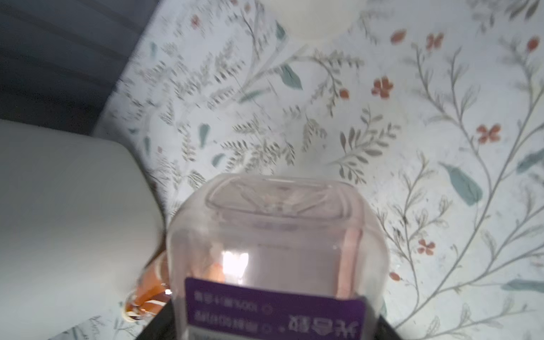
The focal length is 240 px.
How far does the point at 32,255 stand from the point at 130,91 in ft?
0.868

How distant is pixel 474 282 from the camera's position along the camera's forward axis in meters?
0.169

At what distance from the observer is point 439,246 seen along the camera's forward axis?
18.0 centimetres

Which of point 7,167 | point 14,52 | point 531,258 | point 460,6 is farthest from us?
point 14,52

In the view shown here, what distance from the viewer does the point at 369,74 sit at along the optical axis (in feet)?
0.685

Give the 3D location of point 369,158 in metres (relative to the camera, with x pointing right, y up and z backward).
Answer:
(0.083, 0.009, -0.207)

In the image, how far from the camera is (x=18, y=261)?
0.199m

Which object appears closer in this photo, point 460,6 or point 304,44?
point 460,6

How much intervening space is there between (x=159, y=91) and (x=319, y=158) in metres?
0.264

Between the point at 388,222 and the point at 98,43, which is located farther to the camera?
the point at 98,43

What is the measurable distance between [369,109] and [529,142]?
0.103 metres

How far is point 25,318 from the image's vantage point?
214 millimetres

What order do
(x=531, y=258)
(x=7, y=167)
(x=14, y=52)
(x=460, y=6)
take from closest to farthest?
(x=531, y=258)
(x=460, y=6)
(x=7, y=167)
(x=14, y=52)

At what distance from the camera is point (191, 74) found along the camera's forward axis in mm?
320

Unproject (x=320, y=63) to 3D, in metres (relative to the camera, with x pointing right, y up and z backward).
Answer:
(0.047, 0.096, -0.231)

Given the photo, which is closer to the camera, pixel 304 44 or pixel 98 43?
pixel 304 44

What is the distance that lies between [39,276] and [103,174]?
121mm

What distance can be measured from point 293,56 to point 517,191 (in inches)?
8.10

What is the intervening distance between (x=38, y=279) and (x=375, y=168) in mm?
312

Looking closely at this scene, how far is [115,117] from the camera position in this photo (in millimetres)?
409

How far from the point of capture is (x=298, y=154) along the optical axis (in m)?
0.240

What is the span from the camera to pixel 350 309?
60mm

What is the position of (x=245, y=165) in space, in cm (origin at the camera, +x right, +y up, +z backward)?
(-3.1, 0.5, -27.2)
